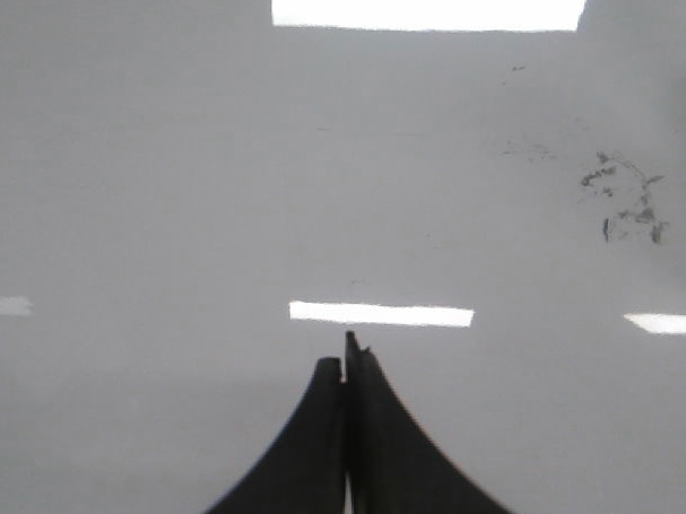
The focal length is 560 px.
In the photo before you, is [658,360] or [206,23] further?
[206,23]

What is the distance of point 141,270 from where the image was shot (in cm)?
34.1

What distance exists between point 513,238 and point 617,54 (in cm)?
14.6

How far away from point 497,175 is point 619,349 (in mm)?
128

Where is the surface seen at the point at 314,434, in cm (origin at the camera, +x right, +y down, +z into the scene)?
(-0.4, 2.6, 8.3)

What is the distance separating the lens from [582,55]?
14.58 inches

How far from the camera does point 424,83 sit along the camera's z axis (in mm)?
365

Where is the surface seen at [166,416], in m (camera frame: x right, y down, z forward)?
(-0.103, 0.093, 0.328)

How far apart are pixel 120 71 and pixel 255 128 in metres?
0.097

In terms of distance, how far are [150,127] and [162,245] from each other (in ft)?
0.257

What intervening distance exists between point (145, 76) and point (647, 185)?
33.0 centimetres

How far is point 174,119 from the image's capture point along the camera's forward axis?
358mm

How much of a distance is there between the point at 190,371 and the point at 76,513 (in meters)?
0.099

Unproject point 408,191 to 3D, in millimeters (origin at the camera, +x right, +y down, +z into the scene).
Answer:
(42, -42, 353)

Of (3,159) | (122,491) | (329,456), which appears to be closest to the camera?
(329,456)

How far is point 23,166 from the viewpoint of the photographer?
35.1 centimetres

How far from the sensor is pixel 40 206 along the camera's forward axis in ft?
1.139

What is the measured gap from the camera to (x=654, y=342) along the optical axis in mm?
340

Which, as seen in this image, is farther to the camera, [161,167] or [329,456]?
[161,167]

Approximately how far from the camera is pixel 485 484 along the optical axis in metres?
0.326

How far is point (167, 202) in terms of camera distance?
349 mm

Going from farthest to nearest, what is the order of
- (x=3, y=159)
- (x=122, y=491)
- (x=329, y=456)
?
(x=3, y=159)
(x=122, y=491)
(x=329, y=456)
